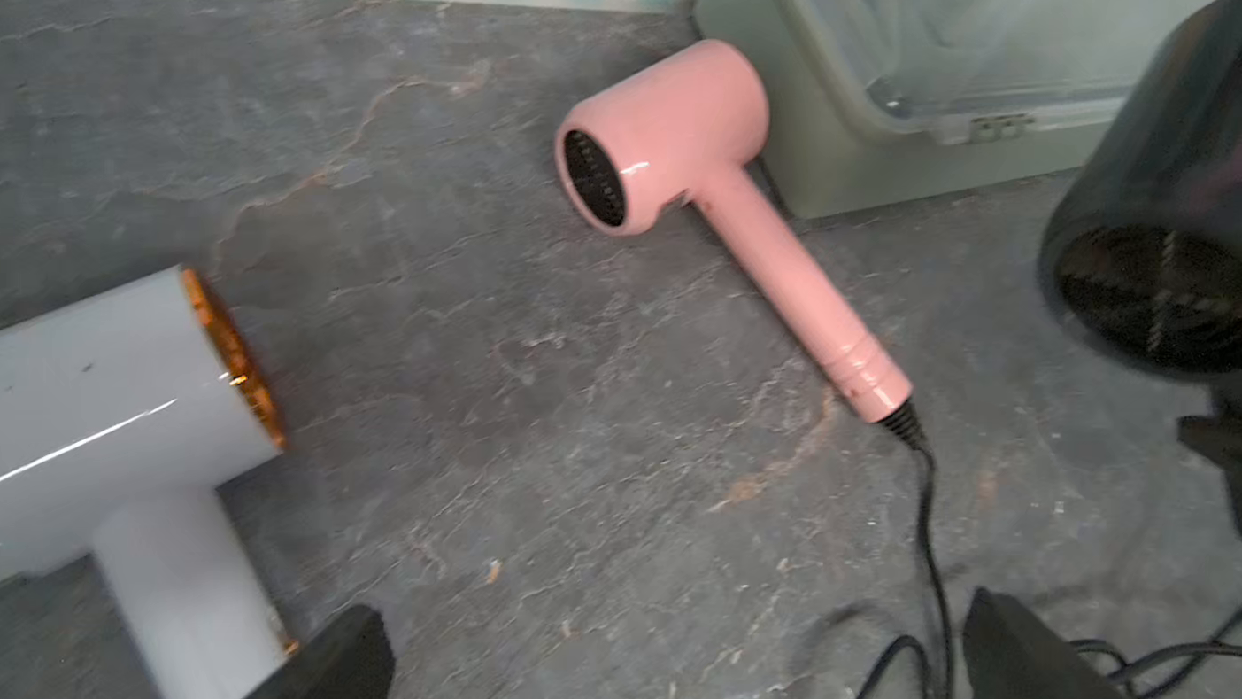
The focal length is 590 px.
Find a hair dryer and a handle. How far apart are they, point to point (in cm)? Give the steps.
Hair dryer: pixel (658, 143), depth ≈ 30.9 cm
Handle: pixel (817, 313), depth ≈ 33.8 cm
Offset across the image ≈ 12.2 cm
Depth offset = 33.8 - 30.9 = 2.9 cm
Straight-line distance = sqrt(offset across the image^2 + depth offset^2) = sqrt(12.2^2 + 2.9^2) = 12.5 cm
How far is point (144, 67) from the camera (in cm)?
30.5
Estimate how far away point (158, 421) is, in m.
0.188
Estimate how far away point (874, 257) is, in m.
0.417
